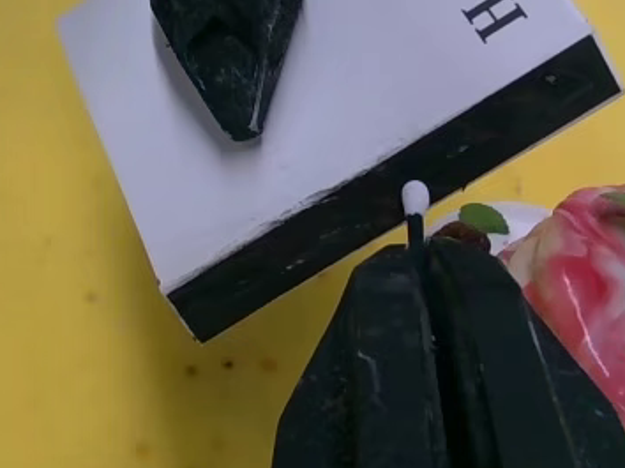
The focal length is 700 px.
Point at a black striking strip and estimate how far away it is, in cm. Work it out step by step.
Pixel: (567, 87)
Endpoints: (182, 317), (605, 64)
Span in the image = √((605 - 182)² + (317 - 64)²) = 493 px
Actual span ≈ 8.4 cm
Distance from the camera = focal length × actual span / span in the image = 700 × 8.4 / 493 = 11.9 cm
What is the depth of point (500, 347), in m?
0.070
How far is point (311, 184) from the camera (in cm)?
11.5
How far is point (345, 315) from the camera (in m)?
0.077
